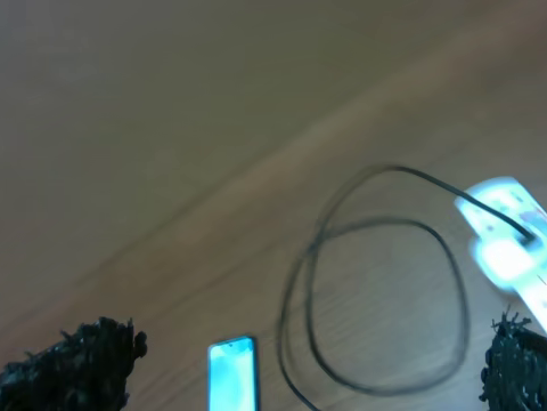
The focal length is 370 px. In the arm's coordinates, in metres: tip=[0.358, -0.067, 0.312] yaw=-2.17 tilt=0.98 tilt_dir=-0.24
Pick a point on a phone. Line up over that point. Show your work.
Phone: pixel (233, 371)
Where the gripper would land: (472, 377)
Offset right in the image ≈ -0.286 m
Offset up in the image ≈ 0.008 m
Image right, in the arm's axes = (cos(yaw), sin(yaw)) = (cos(-2.17), sin(-2.17)) = (-0.564, -0.826)
Image up, in the arm's axes = (-sin(yaw), cos(yaw)) = (0.826, -0.564)
Move = offset right × image right + offset up × image up = -0.286 × (-0.564, -0.826) + 0.008 × (0.826, -0.564) = (0.168, 0.232) m
Goal = tip + move = (0.358, -0.067) + (0.168, 0.232) = (0.526, 0.165) m
Distance to move = √(0.168² + 0.232²) = 0.286 m
Already lined up (within 0.02 m)? 0.286 ≥ 0.02, so no
